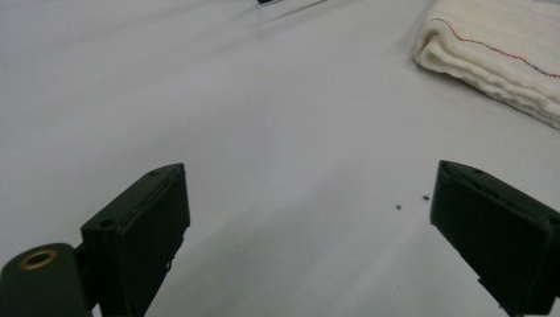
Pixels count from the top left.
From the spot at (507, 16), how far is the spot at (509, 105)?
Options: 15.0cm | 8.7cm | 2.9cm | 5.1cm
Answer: 8.7cm
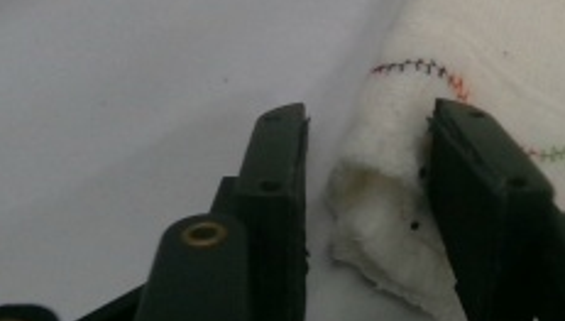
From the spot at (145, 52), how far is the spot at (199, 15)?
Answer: 1.6cm.
